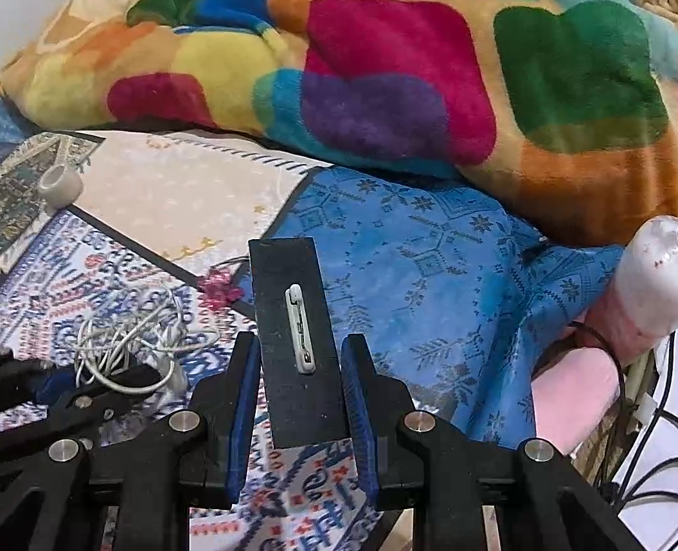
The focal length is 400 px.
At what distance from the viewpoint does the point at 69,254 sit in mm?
246

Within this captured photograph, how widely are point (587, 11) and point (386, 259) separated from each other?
261 millimetres

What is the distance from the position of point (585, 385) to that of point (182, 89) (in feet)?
1.36

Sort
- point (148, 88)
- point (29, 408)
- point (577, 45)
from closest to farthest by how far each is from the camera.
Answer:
point (29, 408), point (577, 45), point (148, 88)

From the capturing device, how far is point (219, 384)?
93mm

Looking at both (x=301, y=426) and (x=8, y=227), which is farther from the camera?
(x=8, y=227)

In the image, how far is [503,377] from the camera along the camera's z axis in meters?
0.19

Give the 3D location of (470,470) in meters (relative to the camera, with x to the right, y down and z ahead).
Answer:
(0.026, 0.037, 0.066)

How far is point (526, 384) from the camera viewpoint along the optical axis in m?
0.19

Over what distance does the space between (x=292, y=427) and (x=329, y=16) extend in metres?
0.30

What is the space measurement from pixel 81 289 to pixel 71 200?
3.89 inches

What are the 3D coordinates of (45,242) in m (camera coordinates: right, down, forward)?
(-0.236, -0.024, 0.256)

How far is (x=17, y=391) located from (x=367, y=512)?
6.41 inches

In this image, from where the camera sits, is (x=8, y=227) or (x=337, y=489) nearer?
(x=337, y=489)

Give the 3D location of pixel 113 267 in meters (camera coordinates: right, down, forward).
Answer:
(-0.149, -0.004, 0.234)

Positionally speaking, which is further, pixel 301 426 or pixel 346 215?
pixel 346 215

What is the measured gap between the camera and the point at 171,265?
23.0 cm

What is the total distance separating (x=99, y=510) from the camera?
0.196 feet

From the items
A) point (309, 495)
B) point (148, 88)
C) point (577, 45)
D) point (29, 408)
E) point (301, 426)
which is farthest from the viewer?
point (148, 88)

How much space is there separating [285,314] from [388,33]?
0.24m

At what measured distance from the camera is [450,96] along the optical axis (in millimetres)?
243

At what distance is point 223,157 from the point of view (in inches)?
10.78

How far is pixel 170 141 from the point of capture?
295 millimetres
